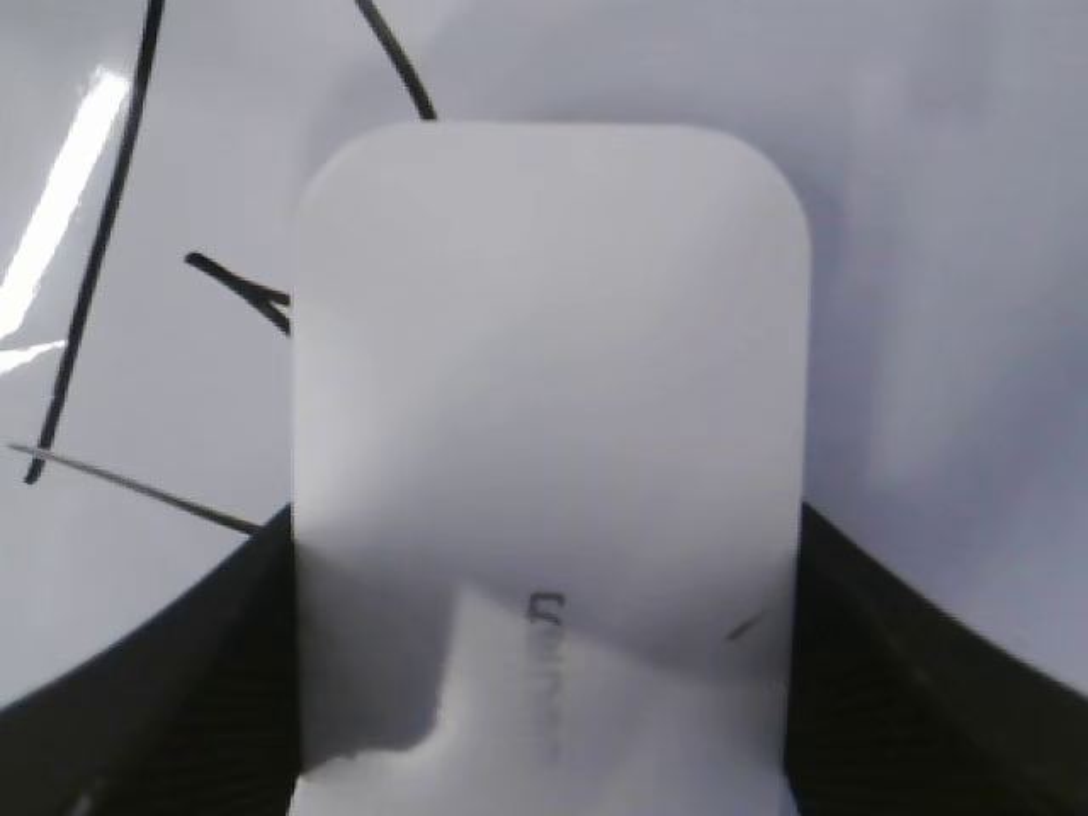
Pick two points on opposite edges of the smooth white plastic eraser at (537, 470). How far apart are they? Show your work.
True size: about 6.2 cm
Edges: (294, 470), (801, 470)
Apparent size = 801 - 294 = 507 px
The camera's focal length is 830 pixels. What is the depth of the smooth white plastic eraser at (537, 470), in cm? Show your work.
Distance from the camera = focal length * true size / apparent size = 830 * 6.2 / 507 = 10.1 cm
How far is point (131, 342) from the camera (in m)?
0.142
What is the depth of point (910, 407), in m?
0.144
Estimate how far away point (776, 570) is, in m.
0.101
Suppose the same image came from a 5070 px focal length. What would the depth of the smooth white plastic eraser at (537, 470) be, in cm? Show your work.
Distance from the camera = focal length * true size / apparent size = 5070 * 6.2 / 507 = 62.0 cm
